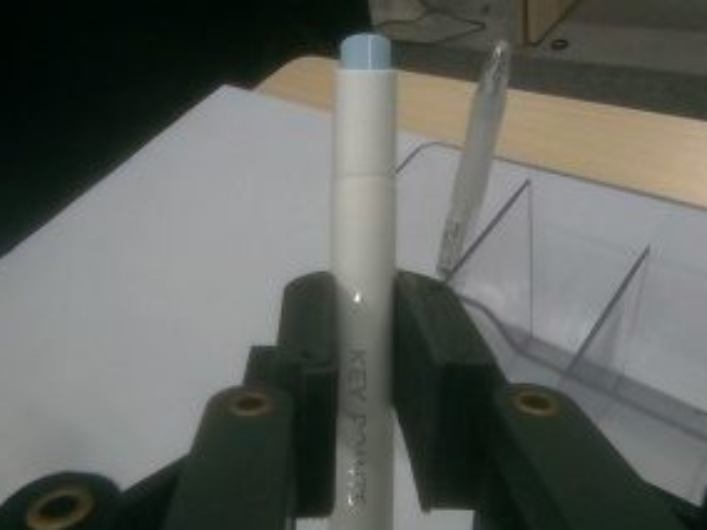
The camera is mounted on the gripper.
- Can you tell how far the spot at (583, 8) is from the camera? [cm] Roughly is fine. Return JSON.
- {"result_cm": 179}
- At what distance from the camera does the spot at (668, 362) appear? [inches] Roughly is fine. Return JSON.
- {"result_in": 8}
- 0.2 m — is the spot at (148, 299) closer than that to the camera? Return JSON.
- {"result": false}
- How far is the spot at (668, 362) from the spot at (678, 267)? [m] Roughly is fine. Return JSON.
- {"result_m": 0.05}
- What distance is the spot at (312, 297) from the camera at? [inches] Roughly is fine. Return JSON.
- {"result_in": 3}
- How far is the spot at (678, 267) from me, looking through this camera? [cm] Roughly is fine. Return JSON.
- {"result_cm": 18}
